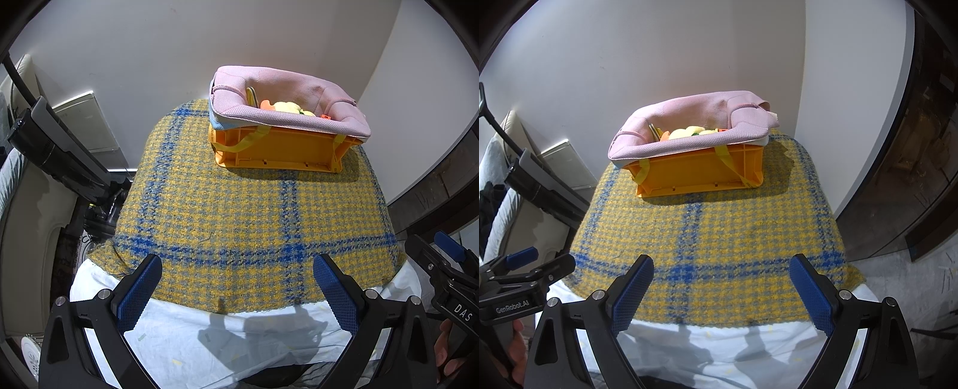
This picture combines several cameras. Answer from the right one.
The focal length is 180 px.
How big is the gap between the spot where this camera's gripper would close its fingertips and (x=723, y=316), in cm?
19.2

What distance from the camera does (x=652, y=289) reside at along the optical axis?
0.288 metres

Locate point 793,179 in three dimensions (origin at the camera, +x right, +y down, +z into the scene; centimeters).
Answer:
(16.4, -6.1, 39.9)

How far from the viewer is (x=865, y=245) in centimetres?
71.9

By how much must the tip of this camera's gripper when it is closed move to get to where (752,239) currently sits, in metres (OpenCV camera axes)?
(0.053, 0.027, 0.202)

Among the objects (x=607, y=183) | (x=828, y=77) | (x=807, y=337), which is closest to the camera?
(x=807, y=337)

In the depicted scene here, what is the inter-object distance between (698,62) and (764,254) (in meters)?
0.486

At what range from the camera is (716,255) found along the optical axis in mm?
322

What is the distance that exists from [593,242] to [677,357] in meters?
0.314

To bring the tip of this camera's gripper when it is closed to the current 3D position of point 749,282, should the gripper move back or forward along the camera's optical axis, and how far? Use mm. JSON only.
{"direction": "forward", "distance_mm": 159}

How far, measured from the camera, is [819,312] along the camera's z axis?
0.223ft

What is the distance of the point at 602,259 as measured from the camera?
0.326m

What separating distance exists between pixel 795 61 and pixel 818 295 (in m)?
0.522

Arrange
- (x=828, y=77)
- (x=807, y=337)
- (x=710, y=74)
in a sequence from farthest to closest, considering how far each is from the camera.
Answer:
(x=710, y=74) > (x=828, y=77) > (x=807, y=337)

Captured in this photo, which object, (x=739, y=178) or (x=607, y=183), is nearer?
(x=739, y=178)

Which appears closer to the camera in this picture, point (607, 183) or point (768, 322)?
point (768, 322)

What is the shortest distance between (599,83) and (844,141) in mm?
691

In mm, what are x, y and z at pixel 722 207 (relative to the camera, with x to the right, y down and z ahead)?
(1, 5, 377)

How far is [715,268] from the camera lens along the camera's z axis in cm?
30.8

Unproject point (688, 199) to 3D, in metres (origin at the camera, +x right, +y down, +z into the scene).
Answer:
(-0.074, -0.014, 0.396)

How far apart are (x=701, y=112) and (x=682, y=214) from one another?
0.242 meters

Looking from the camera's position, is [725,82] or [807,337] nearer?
[807,337]

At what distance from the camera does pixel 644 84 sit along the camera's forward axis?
41.9 cm

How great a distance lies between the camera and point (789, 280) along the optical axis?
10.99 inches

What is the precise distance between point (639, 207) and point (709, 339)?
0.314 meters

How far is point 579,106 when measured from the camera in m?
0.446

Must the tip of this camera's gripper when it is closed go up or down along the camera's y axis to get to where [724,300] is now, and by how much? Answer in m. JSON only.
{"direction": "down", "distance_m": 0.119}
